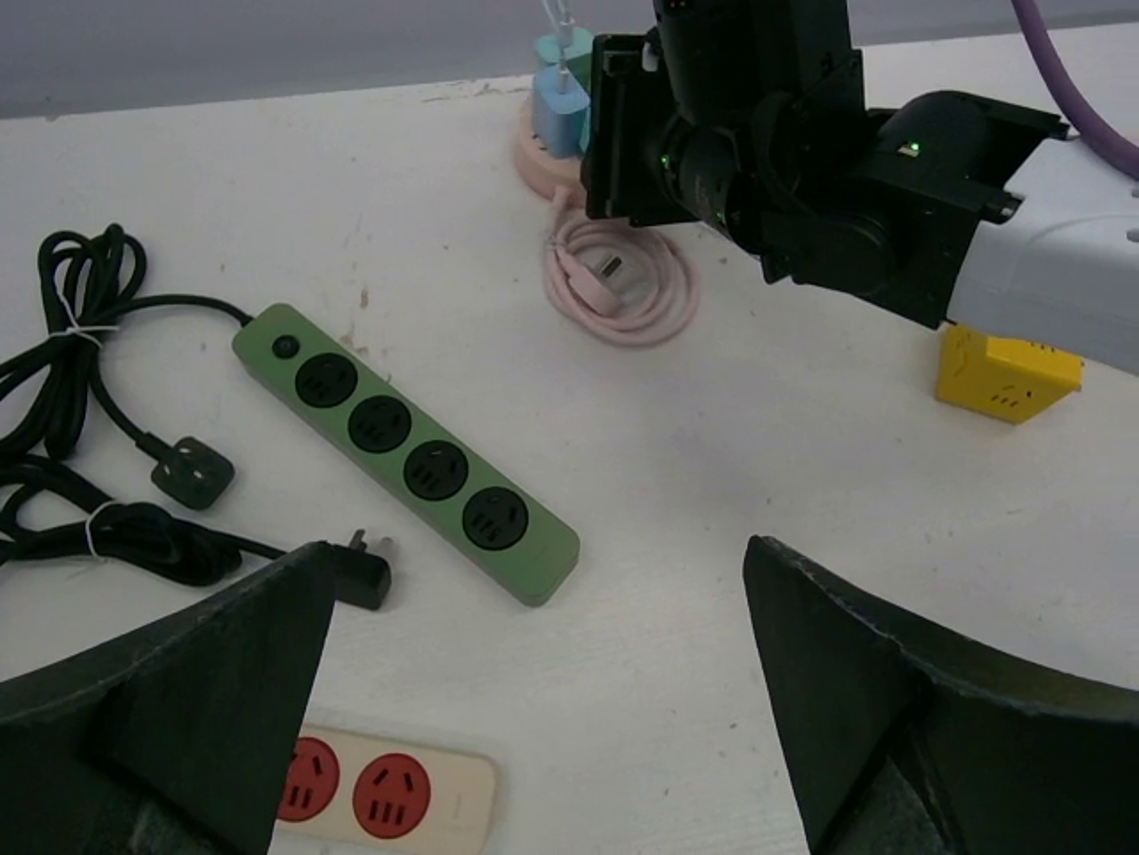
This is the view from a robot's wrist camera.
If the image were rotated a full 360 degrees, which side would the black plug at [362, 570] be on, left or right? Left.
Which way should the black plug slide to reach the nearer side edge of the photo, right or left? Left.
